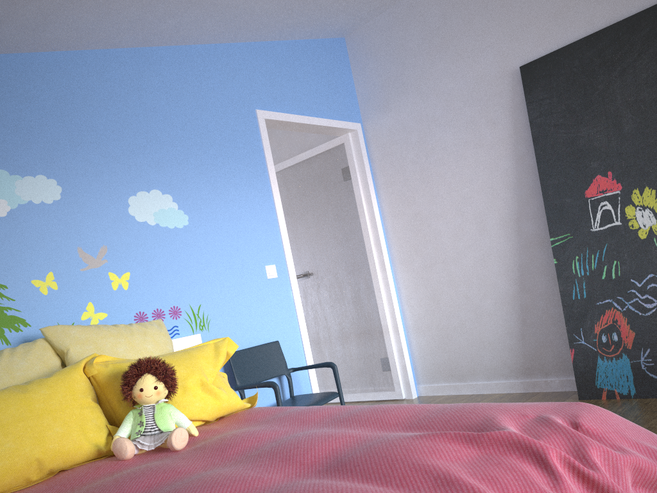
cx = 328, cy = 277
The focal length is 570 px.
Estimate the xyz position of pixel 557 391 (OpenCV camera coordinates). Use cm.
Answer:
(143, 71, 355)

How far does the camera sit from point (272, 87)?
3.77 metres

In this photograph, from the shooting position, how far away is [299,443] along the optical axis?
1542 millimetres

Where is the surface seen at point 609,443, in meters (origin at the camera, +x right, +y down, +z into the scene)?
(0.65, 0.38, 1.32)

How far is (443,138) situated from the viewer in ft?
12.9

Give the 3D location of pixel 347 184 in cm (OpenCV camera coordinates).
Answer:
(15, -72, 442)

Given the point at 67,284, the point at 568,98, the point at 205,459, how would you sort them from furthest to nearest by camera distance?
the point at 568,98, the point at 67,284, the point at 205,459

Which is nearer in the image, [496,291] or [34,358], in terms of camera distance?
[34,358]

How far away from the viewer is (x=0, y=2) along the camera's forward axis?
2169mm

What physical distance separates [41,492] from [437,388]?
9.90ft

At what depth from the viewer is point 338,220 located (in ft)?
14.8

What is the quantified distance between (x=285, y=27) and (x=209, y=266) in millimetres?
1685

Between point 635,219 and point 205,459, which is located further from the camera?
point 635,219

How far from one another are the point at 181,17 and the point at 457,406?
2.41m

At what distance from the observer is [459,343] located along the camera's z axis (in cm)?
402

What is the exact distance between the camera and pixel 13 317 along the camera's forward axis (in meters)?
2.43

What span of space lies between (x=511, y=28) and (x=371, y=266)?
1.85 m

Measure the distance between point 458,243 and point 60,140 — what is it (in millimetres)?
2536

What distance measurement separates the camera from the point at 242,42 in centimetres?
364

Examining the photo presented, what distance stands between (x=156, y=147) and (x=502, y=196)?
2.15 metres

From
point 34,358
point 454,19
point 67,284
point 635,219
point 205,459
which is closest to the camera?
point 205,459

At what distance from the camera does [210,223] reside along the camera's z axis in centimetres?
323

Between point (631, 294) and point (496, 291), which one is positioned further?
point (496, 291)
